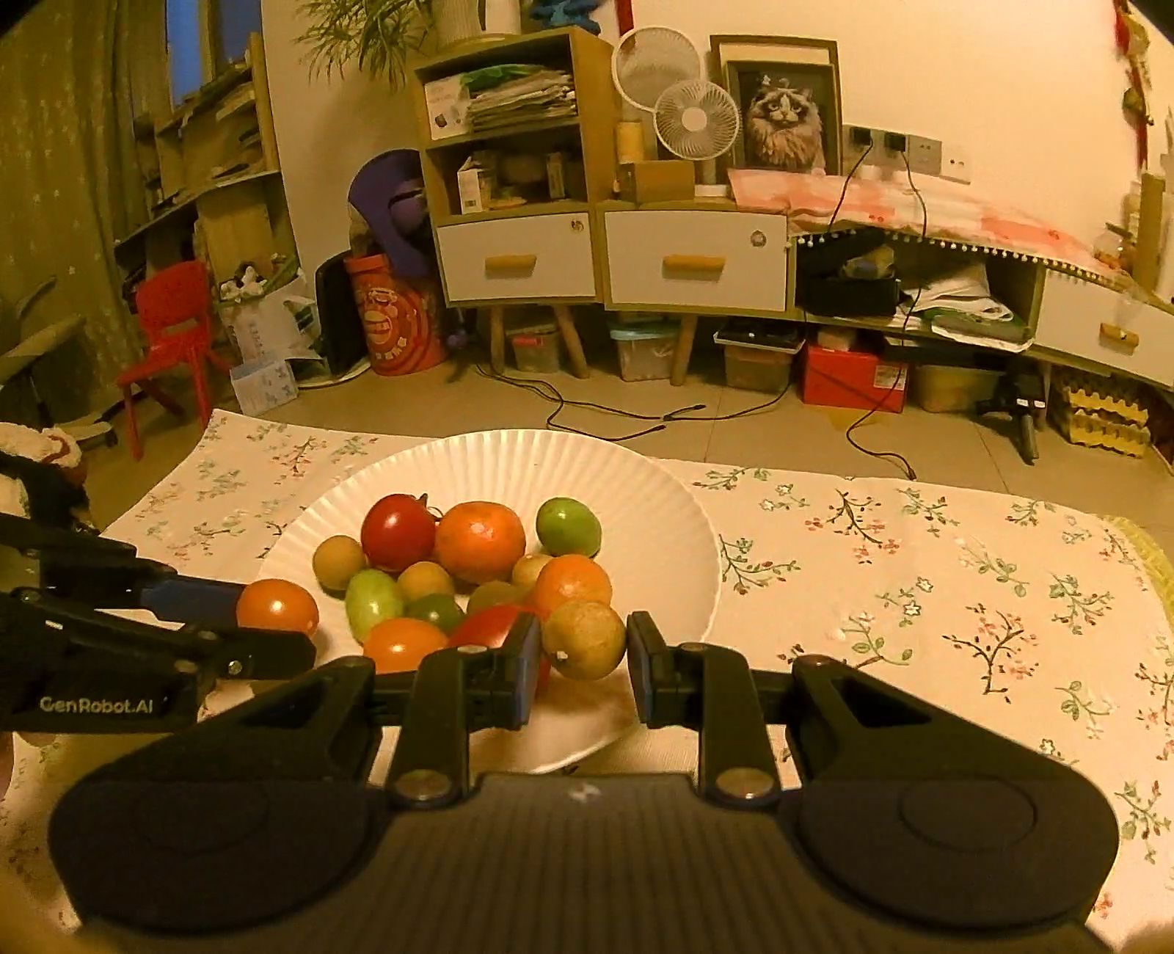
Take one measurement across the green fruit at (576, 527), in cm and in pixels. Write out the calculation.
True size ≈ 2.9 cm
Edges: (536, 527), (601, 527)
Size in the image = 601 - 536 = 65 px
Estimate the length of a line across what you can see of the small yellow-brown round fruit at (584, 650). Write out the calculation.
True size ≈ 2.0 cm
Edges: (584, 601), (584, 679)
Size in the image = 679 - 601 = 78 px
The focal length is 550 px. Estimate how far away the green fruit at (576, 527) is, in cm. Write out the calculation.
Depth = focal length * true size / size in the image = 550 * 2.9 / 65 = 24.5 cm
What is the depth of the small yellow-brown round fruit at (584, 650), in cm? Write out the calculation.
Depth = focal length * true size / size in the image = 550 * 2.0 / 78 = 14.1 cm
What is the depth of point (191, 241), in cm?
133.4
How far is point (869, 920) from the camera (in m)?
0.033
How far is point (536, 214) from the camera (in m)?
1.021
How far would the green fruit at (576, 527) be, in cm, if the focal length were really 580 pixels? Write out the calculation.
Depth = focal length * true size / size in the image = 580 * 2.9 / 65 = 25.9 cm
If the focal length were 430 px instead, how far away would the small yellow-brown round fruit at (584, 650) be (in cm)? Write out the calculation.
Depth = focal length * true size / size in the image = 430 * 2.0 / 78 = 11.0 cm
